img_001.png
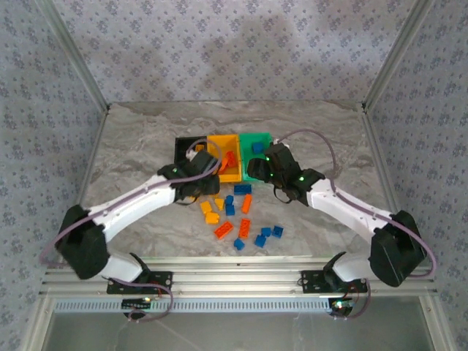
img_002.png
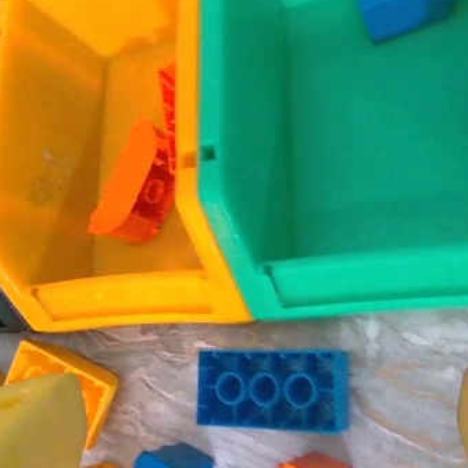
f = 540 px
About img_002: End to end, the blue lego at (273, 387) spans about 66 mm.
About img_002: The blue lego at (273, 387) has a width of 32 mm.
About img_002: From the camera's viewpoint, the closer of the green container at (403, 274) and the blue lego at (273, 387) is the green container.
